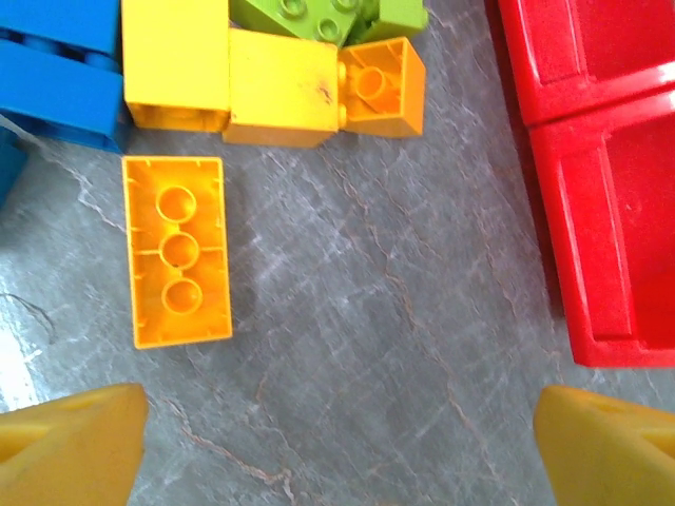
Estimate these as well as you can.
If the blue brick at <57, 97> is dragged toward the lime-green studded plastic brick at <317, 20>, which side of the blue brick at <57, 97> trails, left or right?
left
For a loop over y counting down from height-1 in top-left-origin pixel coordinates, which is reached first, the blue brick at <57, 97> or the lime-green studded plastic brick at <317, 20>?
the blue brick
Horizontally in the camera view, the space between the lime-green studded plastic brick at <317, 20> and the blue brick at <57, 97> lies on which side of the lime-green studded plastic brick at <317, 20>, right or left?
left
